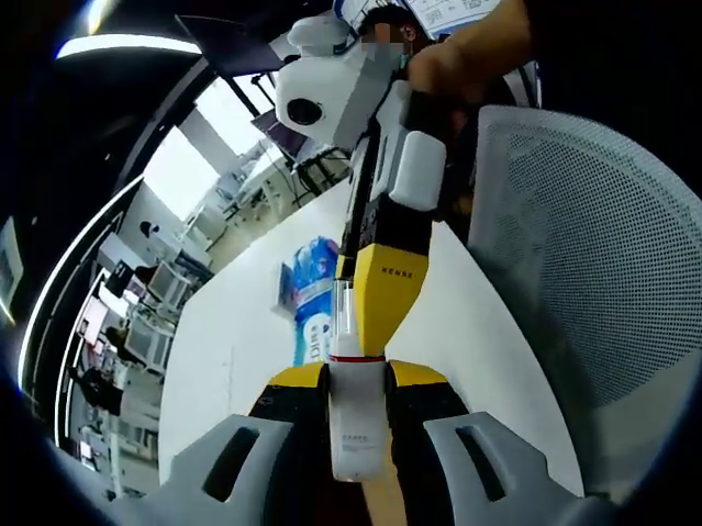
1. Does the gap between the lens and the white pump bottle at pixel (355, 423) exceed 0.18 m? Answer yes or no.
no
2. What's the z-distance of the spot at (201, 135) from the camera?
360.9 cm
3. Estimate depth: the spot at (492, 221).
27.1 cm
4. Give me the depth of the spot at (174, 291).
238.9 cm
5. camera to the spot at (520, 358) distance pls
20.1 cm
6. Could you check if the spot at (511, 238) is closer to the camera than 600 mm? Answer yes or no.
yes
